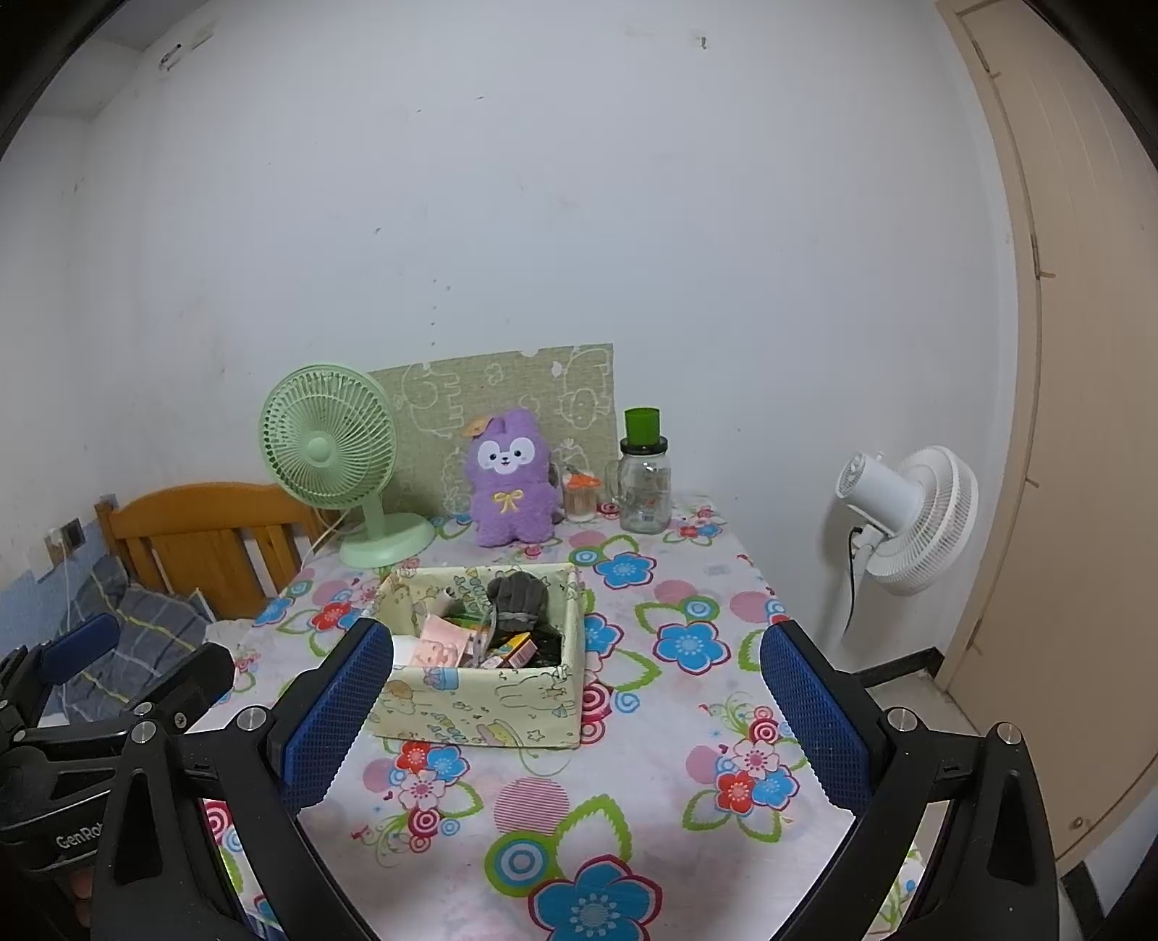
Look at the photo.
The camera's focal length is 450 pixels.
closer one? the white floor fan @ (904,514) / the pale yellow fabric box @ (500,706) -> the pale yellow fabric box
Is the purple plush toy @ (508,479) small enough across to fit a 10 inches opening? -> yes
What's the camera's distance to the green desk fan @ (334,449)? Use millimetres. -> 532 millimetres
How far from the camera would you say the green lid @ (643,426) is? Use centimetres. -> 62.7 centimetres
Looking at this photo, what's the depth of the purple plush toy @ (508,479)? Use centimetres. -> 67.3 centimetres
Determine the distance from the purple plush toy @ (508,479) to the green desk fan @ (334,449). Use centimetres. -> 26.4 centimetres
